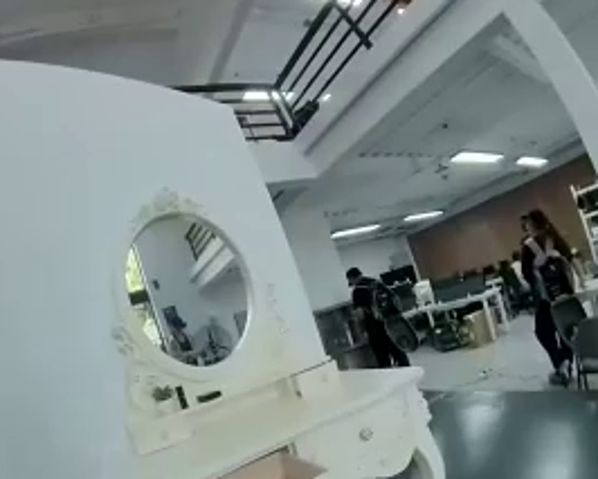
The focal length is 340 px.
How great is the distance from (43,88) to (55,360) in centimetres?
118.1

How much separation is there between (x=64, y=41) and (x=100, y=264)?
4848mm

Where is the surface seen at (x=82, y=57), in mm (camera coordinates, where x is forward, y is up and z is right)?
(4201, 2845, -2800)

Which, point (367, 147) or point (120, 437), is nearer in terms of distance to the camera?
point (120, 437)

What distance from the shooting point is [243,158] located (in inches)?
61.95

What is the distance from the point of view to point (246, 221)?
1.393 metres

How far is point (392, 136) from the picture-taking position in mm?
4388

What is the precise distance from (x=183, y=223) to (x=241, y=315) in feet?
1.412

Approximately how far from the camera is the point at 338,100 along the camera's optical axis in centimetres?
370.5

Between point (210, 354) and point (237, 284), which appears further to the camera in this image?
point (237, 284)

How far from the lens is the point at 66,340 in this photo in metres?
0.875

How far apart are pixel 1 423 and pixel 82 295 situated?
1.691 ft

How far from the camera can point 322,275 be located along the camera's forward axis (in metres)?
5.910

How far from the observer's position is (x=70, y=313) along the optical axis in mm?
918

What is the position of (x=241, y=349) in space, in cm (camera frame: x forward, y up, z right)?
(116.6, -38.8, -19.2)

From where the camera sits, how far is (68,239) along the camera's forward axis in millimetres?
1011

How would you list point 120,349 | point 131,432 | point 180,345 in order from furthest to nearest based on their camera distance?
1. point 180,345
2. point 120,349
3. point 131,432

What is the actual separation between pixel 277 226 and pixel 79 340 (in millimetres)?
935

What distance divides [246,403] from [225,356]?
0.620 ft

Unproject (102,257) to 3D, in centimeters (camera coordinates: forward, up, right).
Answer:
(105.3, -3.4, -66.9)

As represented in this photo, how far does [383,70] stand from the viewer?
321.8 cm

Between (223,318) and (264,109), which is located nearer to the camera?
(223,318)

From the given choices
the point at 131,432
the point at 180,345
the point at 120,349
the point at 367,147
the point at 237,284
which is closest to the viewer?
the point at 131,432
